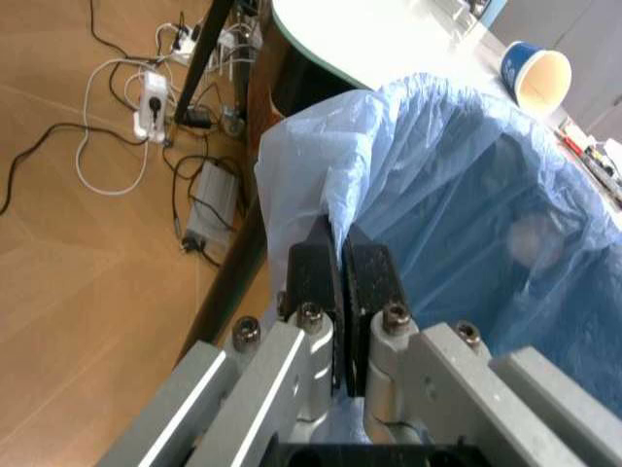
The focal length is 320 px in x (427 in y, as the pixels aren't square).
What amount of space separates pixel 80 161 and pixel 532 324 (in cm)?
108.1

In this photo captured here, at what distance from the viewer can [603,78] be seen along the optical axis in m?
1.447

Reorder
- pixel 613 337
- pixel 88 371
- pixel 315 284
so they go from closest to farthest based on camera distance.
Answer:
pixel 315 284
pixel 613 337
pixel 88 371

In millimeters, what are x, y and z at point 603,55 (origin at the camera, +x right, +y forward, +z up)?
(1390, 1461, 623)

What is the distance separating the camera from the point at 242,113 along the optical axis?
1281mm

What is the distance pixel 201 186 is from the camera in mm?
1033

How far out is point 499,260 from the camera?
0.689ft

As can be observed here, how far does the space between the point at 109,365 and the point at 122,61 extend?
858mm

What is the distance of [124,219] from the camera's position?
89.4 centimetres

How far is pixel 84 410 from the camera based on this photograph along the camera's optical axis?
0.664 meters

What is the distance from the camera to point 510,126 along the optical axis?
0.185 meters

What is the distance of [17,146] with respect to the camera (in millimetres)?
831

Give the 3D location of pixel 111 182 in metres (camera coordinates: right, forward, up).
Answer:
(-0.577, 0.923, 0.114)

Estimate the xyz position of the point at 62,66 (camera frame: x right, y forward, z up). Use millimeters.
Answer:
(-789, 1011, 405)

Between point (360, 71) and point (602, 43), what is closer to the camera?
point (360, 71)

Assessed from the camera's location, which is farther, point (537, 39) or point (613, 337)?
point (537, 39)

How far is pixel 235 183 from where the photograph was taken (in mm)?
1123

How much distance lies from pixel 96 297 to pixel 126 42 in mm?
827

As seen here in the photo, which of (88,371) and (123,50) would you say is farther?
(123,50)

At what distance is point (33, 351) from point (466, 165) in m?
0.854

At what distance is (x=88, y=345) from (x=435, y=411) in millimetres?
849

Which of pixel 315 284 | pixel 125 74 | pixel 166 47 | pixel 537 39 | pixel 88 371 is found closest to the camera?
pixel 315 284

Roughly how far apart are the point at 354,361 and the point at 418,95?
0.385 ft
